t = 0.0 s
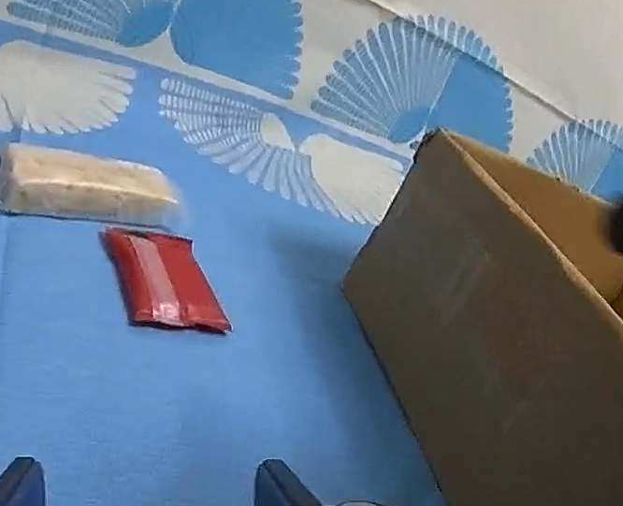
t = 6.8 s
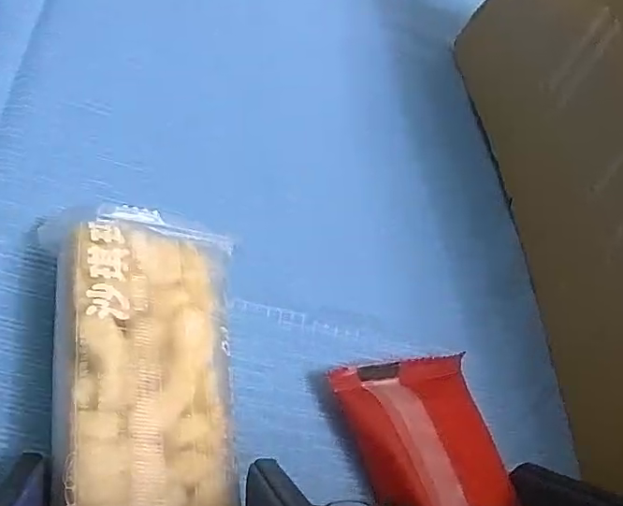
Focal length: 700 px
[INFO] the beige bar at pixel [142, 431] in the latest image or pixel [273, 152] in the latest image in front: beige bar at pixel [142, 431] in the latest image
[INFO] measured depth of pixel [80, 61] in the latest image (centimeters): 26.1
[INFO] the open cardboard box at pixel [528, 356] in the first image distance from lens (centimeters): 32.4
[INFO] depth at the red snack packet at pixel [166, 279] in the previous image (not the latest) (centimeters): 37.4
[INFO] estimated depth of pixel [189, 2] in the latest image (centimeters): 31.9
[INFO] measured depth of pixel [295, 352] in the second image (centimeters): 22.0
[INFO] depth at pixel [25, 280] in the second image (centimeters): 19.0
